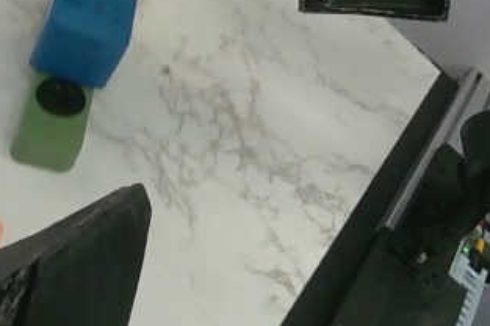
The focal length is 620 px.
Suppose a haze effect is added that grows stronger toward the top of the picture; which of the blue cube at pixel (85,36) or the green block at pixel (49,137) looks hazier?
the blue cube
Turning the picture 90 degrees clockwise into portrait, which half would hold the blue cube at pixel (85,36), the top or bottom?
top
